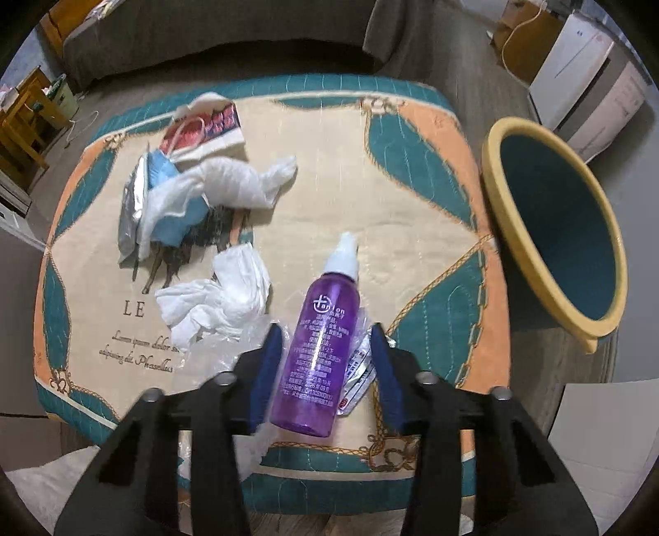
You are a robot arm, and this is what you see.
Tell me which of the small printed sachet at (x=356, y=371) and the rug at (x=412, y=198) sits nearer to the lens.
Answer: small printed sachet
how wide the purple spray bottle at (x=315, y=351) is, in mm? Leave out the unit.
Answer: 30
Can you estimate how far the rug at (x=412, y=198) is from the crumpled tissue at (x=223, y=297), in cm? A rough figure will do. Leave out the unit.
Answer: 15
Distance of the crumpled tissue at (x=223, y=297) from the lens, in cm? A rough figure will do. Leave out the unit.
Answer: 15
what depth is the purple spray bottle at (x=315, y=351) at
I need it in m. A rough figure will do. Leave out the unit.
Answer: 0.12
